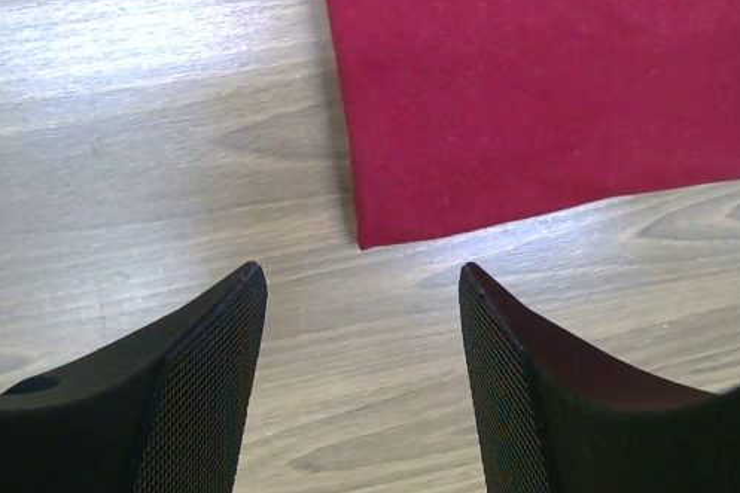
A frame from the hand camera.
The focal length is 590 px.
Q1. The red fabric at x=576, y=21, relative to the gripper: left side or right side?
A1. Right.

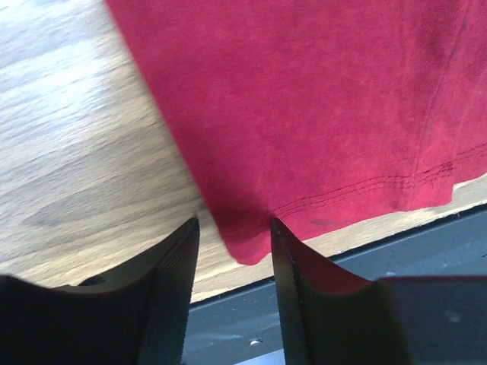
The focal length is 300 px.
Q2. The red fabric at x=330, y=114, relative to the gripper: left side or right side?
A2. Right.

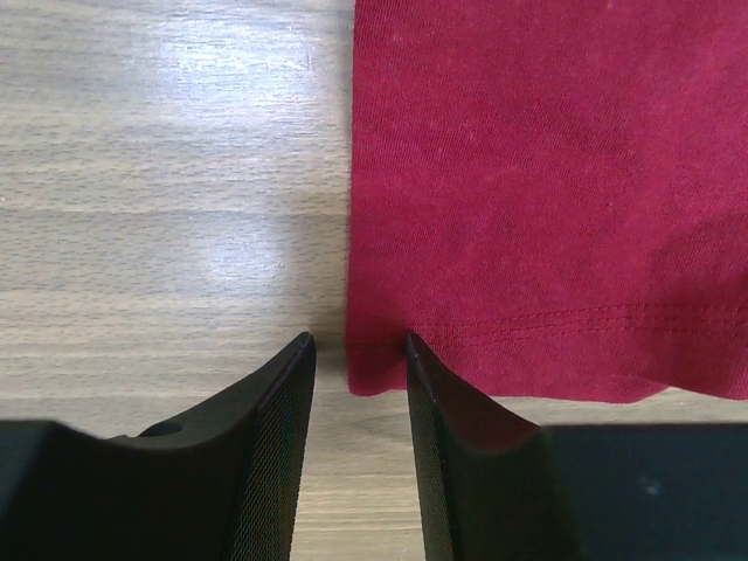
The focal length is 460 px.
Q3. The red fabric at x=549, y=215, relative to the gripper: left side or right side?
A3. Right.

